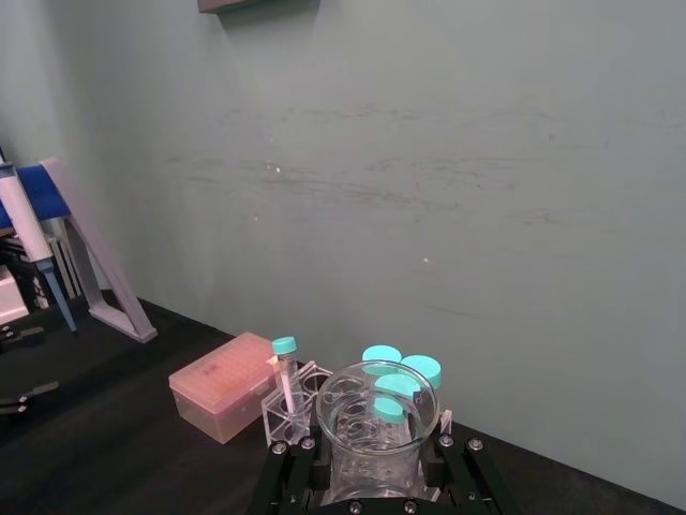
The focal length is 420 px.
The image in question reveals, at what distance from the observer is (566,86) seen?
1.734 feet

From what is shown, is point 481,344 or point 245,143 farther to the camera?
point 245,143

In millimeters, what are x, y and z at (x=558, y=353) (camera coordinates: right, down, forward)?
(338, 148, 653)

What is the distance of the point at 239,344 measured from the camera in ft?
1.716

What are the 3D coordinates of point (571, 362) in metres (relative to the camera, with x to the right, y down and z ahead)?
(0.354, 0.160, 0.646)

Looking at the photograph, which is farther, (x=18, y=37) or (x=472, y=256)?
(x=18, y=37)

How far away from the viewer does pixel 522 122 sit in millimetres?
573

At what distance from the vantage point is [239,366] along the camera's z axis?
18.88 inches

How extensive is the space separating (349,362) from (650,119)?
26.76 inches

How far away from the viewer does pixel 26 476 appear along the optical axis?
1.386 feet

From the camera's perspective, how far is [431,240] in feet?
2.340

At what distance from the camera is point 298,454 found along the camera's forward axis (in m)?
0.130

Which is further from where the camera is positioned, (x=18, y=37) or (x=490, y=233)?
(x=18, y=37)

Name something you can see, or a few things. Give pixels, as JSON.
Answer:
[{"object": "beaker", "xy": [376, 406]}]

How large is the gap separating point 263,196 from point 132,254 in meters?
0.672

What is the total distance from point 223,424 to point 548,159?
524mm

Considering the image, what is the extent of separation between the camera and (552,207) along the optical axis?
0.588 metres

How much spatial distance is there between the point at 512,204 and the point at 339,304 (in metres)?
0.411
